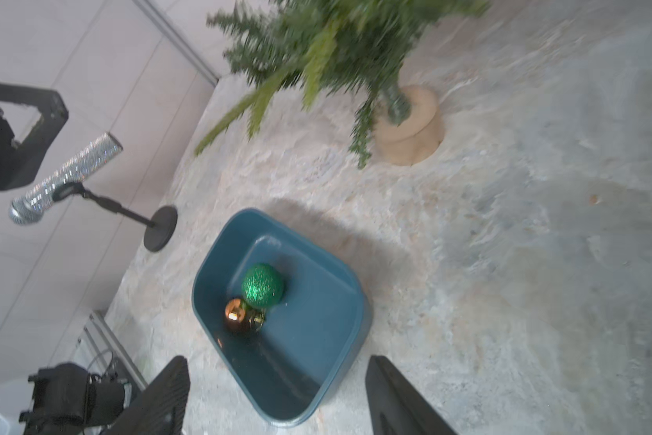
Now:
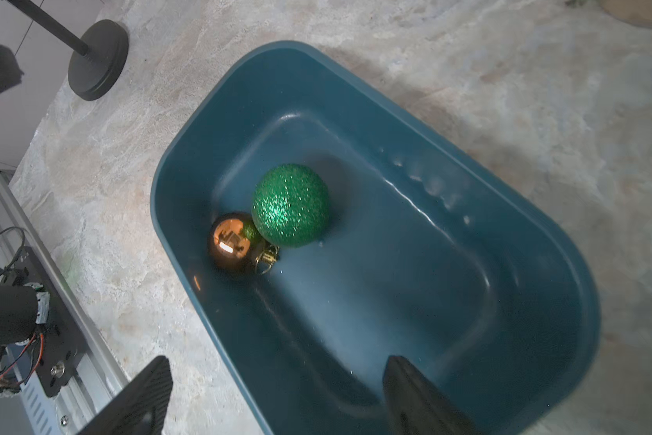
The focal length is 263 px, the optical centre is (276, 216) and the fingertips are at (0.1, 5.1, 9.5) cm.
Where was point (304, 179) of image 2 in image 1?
[264, 270]
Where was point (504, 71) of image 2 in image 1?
[354, 195]
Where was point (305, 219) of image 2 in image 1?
[269, 291]
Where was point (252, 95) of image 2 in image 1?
[240, 232]
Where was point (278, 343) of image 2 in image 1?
[269, 372]
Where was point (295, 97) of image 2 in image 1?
[260, 230]
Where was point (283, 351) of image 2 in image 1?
[272, 375]
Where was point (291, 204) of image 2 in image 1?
[261, 284]
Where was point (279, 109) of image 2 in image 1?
[255, 236]
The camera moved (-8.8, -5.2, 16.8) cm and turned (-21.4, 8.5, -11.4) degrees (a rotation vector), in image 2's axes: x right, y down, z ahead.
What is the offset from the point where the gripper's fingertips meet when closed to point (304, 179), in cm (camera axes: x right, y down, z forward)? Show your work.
Match in image 1: (264, 270)
Lens distortion: small
Corrected for the turn = (264, 270) rotated by (21.4, -8.5, 11.4) degrees = (224, 164)
Parallax in x = 224 − 304 = -80 px
Pixels from centre = 224 − 276 = -52 px
Depth = (focal length × move right − pixels from centre × move ahead) ÷ parallax = (263 × (-8.8) − (-52) × 16.8) ÷ (-80) = (-2314.4 − (-873.6)) ÷ (-80) = -1440.8 ÷ (-80) = 18.0 cm
Right of the camera = (x − centre x) × depth ÷ focal length = (304 − 276) × 18.0 ÷ 263 = 1.9 cm
Down from the camera = (y − centre y) × depth ÷ focal length = (179 − 216) × 18.0 ÷ 263 = -2.5 cm
From the fingertips = (right, down, depth) − fingertips = (1.9, -2.5, 18.0) − (0.1, 5.1, 9.5) = (1.8, -7.6, 8.5) cm
Is that point where the fingertips would close? no
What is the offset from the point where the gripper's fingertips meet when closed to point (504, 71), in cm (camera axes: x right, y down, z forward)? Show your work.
Match in image 1: (354, 195)
Lens distortion: small
Corrected for the turn = (354, 195) rotated by (21.4, -8.5, 11.4) degrees = (331, 105)
Parallax in x = 331 − 504 = -173 px
Pixels from centre = 331 − 276 = 55 px
Depth = (focal length × move right − pixels from centre × move ahead) ÷ parallax = (263 × (-8.8) − 55 × 16.8) ÷ (-173) = (-2314.4 − 924) ÷ (-173) = -3238.4 ÷ (-173) = 18.7 cm
Right of the camera ≈ 16.3 cm
Down from the camera ≈ -9.7 cm
From the fingertips = (right, down, depth) − fingertips = (16.3, -9.7, 18.7) − (0.1, 5.1, 9.5) = (16.2, -14.8, 9.2) cm
Is that point where the fingertips would close? no
